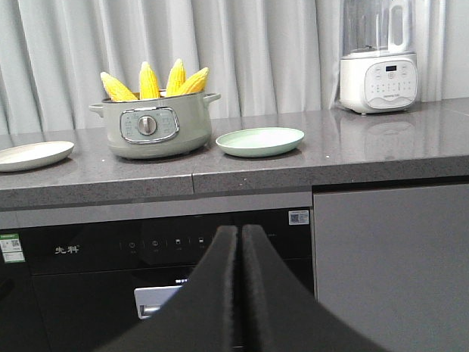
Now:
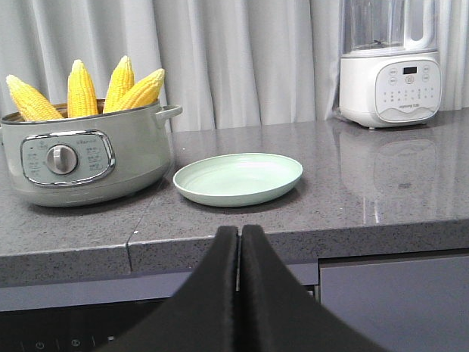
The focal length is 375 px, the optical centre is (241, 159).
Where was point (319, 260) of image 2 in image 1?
[312, 187]
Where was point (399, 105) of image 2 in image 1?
[383, 95]
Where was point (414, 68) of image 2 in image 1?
[395, 66]
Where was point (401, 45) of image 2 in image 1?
[386, 48]
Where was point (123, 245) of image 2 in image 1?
[189, 175]
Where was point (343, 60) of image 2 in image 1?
[342, 61]
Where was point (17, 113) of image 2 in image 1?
[109, 98]
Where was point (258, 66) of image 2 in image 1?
[275, 67]
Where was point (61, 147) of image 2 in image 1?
[147, 117]
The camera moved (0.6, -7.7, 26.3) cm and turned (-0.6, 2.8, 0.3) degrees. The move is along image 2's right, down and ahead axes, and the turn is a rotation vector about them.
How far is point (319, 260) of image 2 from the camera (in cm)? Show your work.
In image 1: (312, 187)
Lens distortion: small
Without the rotation = (312, 187) rotated by (0.6, -2.8, -0.3) degrees = (293, 183)
Parallax in y = 183 − 260 = -77 px
Pixels from centre = 183 − 159 = 24 px
Depth = (focal length × move down − pixels from centre × move ahead) / parallax = (375 × (-7.7) − 24 × 26.3) / (-77) = (-2887.5 − 631.2) / (-77) = -3518.7 / (-77) = 45.7 cm
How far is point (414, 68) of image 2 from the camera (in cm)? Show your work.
In image 1: (395, 66)
Lens distortion: small
Without the rotation = (395, 66) rotated by (0.6, -2.8, -0.3) degrees = (374, 63)
Parallax in x = 374 − 414 = -40 px
Pixels from centre = 374 − 241 = 133 px
Depth = (focal length × move right − pixels from centre × move ahead) / parallax = (375 × 0.6 − 133 × 26.3) / (-40) = (225 − 3497.9) / (-40) = -3272.9 / (-40) = 81.8 cm
